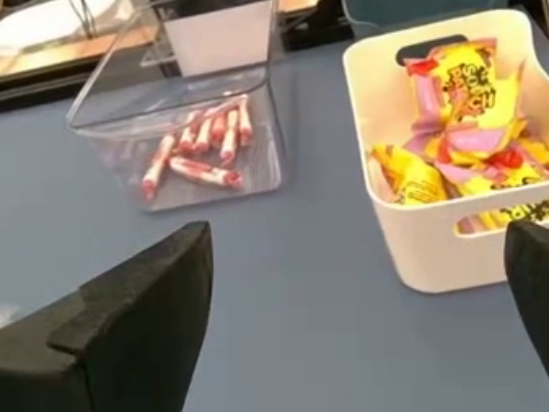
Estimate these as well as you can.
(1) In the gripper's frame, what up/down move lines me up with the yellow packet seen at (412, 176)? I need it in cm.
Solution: Down: 6.7 centimetres
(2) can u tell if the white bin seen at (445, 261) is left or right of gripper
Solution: Right
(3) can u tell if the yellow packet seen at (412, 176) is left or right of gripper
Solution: Right
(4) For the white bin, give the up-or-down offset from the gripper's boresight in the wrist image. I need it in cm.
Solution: Down: 9.4 centimetres
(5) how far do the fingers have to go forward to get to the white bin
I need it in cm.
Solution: Approximately 15.8 centimetres
